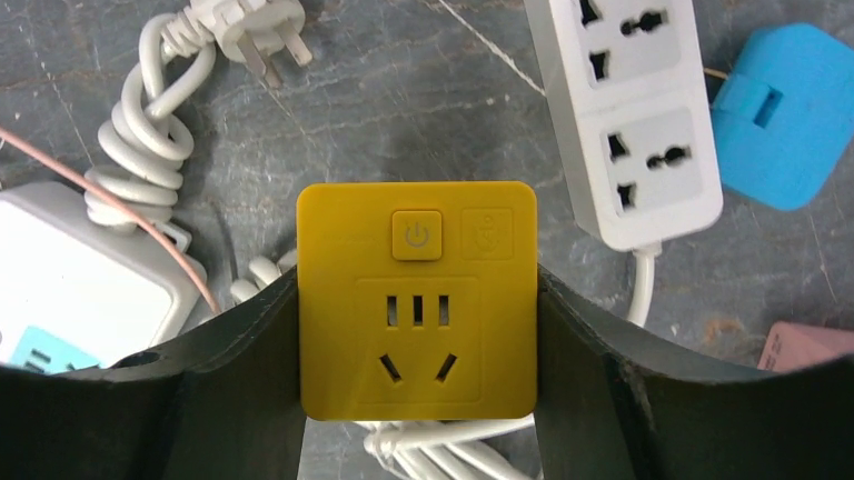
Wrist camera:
### In a depth image where larger numbers mean farther from the camera, which would have the smaller value, the blue adapter or the yellow cube socket?
the yellow cube socket

### Filling the blank in 'the blue adapter is to the ___ of the yellow cube socket', which word makes it true, left or right?
right

### Which side of the yellow cube socket, left or right, should a spoon go if it must sit between the yellow cube socket and the blue adapter in the picture?
right

### Adding atmospheric haze in post, where far objects fade toward gray, which of the yellow cube socket or the blue adapter would fade more toward gray?
the blue adapter

